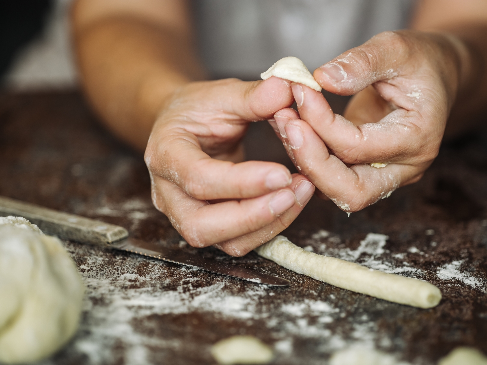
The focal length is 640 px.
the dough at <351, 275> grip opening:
1.3 centimeters.
